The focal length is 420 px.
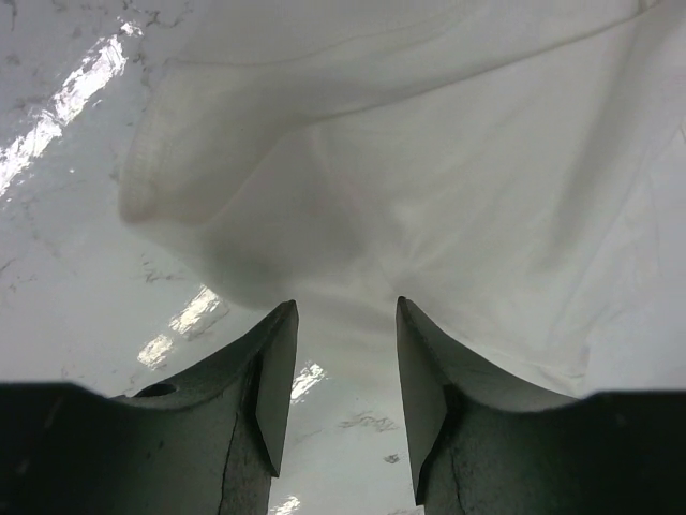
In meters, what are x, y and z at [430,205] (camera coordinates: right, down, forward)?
(0.036, -0.024, 0.188)

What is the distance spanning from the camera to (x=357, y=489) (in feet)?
0.815

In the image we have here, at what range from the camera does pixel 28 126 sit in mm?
128

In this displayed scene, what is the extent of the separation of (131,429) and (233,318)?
0.444 feet

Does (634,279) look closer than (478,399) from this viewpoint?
No

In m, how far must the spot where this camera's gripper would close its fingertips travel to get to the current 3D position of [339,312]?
0.040

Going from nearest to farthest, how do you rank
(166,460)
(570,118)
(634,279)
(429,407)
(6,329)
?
(166,460), (429,407), (6,329), (570,118), (634,279)

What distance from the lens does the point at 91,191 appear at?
0.141 meters

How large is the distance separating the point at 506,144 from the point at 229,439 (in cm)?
17.2

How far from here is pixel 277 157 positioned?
6.20 inches

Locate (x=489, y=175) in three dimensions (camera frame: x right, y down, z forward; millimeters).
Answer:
(65, -38, 193)

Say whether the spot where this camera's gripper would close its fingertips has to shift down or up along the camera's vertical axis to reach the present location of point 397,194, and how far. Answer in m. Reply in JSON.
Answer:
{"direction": "up", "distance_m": 0.046}

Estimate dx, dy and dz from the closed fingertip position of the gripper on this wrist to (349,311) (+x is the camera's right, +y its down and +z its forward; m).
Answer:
(0.002, 0.005, 0.041)

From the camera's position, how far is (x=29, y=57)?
122 mm

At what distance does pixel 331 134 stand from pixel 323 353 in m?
0.099

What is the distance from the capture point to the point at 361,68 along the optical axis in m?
0.155

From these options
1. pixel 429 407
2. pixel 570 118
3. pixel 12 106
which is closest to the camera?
pixel 429 407

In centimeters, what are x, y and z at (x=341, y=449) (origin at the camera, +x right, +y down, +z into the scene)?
(-0.4, 10.4, 23.0)

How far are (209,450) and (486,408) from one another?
40 millimetres

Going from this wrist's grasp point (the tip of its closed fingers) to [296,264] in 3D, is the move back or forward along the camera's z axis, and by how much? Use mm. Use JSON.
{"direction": "forward", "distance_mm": 25}

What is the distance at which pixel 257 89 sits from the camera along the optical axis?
5.76 inches

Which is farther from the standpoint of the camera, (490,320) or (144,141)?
(490,320)

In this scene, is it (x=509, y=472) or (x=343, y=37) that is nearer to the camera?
(x=509, y=472)

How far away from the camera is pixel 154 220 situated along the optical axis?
0.152 meters

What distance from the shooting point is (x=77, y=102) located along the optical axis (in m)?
0.130

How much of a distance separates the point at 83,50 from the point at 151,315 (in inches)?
3.70

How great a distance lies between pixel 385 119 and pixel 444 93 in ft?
0.090
